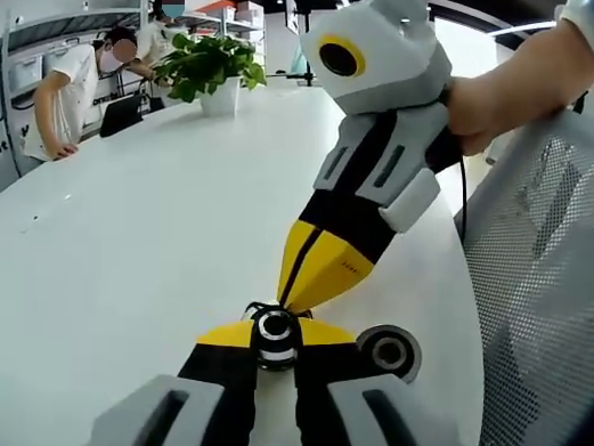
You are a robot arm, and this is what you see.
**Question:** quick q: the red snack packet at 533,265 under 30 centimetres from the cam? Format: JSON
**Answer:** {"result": null}

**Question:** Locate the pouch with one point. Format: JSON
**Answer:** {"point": null}

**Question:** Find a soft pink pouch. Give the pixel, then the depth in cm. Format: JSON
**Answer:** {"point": null, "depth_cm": null}

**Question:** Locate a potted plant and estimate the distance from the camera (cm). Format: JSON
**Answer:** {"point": [210, 63], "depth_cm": 58.1}

